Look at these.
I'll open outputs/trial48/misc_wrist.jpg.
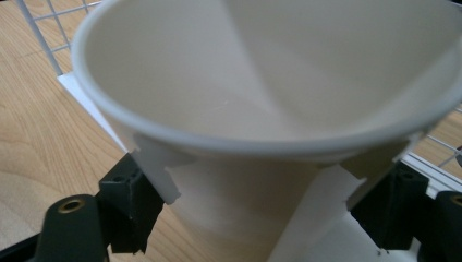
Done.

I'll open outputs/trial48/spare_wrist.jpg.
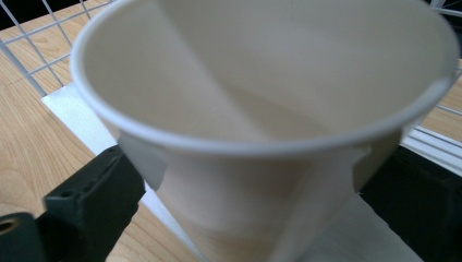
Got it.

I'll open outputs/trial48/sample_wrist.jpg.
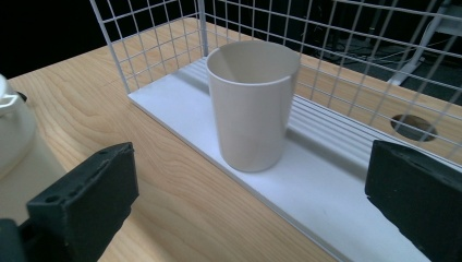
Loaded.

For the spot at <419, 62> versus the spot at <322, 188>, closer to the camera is the spot at <322, 188>.
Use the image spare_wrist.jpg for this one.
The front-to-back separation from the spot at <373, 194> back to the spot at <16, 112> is 136 mm.
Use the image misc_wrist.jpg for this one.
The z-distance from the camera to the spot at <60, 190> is 156 mm.
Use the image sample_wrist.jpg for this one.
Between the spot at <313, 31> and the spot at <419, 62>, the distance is 762 mm.
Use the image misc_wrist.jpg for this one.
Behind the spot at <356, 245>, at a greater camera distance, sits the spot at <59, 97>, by 73 mm.
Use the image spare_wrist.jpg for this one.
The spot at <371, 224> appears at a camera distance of 132 mm.
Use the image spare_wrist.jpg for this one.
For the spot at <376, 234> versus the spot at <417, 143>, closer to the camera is the spot at <376, 234>.
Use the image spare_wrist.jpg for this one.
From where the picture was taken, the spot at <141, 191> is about 85 mm away.
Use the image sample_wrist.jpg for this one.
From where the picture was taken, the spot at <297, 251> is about 192 mm away.
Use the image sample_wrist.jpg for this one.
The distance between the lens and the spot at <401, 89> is 349 mm.
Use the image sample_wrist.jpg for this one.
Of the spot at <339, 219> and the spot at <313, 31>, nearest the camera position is the spot at <339, 219>.
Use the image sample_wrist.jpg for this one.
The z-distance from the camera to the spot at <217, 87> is 172 mm.
